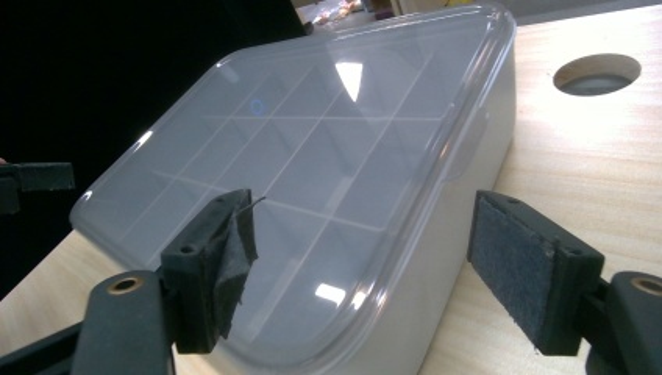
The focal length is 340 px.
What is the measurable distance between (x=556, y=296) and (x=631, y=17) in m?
0.315

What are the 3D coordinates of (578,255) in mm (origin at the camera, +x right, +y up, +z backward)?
(47, -13, -64)

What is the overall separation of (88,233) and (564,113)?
0.360 meters

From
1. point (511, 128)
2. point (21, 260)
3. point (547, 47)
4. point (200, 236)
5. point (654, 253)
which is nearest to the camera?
point (200, 236)

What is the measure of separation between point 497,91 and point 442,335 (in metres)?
0.134

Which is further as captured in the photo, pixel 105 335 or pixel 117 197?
pixel 117 197

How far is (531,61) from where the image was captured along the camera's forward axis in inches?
11.12

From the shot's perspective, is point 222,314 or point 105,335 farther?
point 222,314

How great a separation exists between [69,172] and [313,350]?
31.2 cm

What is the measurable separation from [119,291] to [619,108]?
284mm

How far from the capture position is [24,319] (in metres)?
0.374

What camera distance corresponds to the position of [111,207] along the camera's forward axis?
0.287m

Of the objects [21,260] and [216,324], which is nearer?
[216,324]

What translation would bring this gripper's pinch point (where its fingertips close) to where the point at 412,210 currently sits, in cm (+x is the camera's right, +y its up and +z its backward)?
(2.4, -0.3, -2.4)

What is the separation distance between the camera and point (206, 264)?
68mm

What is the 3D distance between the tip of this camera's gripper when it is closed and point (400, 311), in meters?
0.051

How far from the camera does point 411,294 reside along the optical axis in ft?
0.451

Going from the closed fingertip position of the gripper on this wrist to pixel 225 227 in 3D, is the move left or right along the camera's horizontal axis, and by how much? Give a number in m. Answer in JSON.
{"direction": "left", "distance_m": 0.034}

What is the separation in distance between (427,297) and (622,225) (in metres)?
0.114

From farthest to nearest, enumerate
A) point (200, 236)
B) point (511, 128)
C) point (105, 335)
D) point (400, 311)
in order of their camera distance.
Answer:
point (511, 128) → point (400, 311) → point (200, 236) → point (105, 335)

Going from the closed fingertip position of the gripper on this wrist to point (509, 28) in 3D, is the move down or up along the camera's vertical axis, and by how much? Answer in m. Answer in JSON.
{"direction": "up", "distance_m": 0.097}

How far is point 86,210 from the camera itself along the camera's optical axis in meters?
0.295

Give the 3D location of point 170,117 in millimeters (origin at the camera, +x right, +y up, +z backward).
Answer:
(-173, 75, -368)

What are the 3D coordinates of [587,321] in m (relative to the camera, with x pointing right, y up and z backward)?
(0.050, -0.026, -0.065)

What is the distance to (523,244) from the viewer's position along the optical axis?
7.6 cm

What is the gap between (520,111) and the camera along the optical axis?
0.253 meters

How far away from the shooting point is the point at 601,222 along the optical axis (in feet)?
0.591
